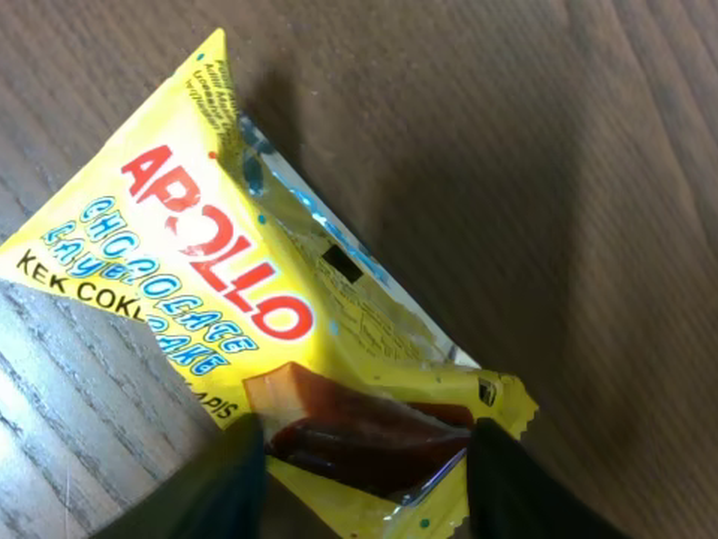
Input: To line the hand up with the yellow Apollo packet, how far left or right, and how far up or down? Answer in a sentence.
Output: Move 0.026 m to the left and 0.045 m up to align with the yellow Apollo packet.
